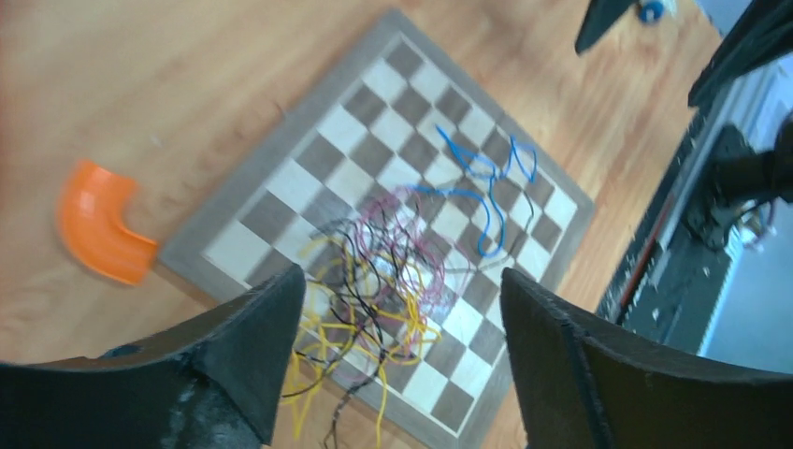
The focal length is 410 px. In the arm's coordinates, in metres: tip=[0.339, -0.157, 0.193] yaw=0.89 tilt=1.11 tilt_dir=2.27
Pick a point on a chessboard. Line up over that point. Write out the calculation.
Chessboard: at (356, 145)
Where the gripper would land: (321, 289)
Error right in the picture ≈ 0.022 m
Error up in the picture ≈ 0.116 m
Picture right, in the arm's axes = (cos(yaw), sin(yaw)) = (cos(0.89), sin(0.89)) = (0.629, 0.777)
Picture up, in the arm's axes = (-sin(yaw), cos(yaw)) = (-0.777, 0.629)
Move = error right × picture right + error up × picture up = 0.022 × (0.629, 0.777) + 0.116 × (-0.777, 0.629) = (-0.076, 0.090) m
New position = tip + move = (0.339, -0.157) + (-0.076, 0.090) = (0.263, -0.067) m
Distance to move = √((-0.076)² + 0.090²) = 0.118 m
Lined up to begin with (within 0.02 m)? 0.118 ≥ 0.02, so no
